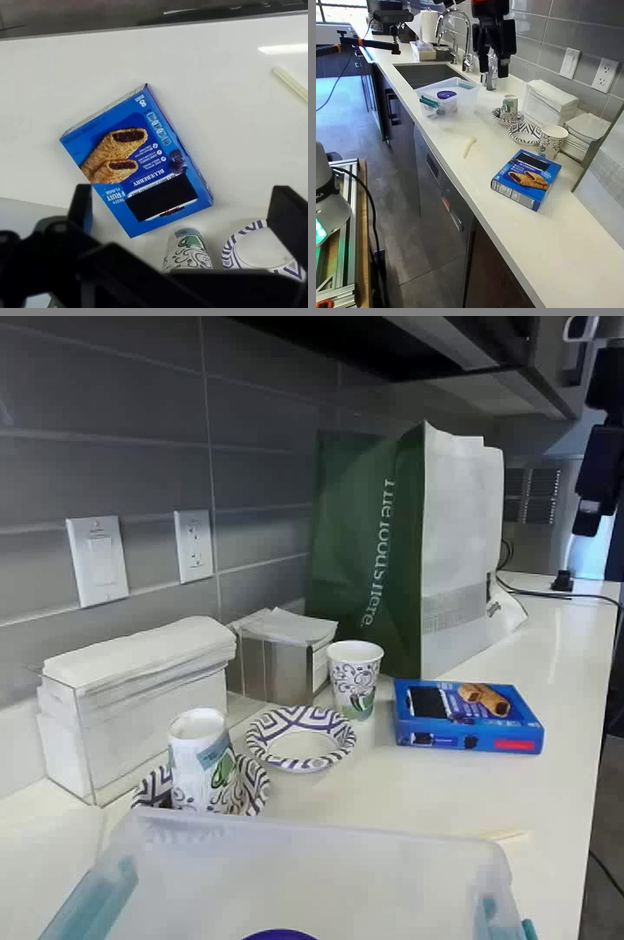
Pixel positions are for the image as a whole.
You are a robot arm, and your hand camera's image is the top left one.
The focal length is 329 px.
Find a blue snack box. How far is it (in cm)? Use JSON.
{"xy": [137, 157], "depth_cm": 46.4}
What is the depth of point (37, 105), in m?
0.50
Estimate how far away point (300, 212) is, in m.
0.13
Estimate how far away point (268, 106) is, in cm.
44.4
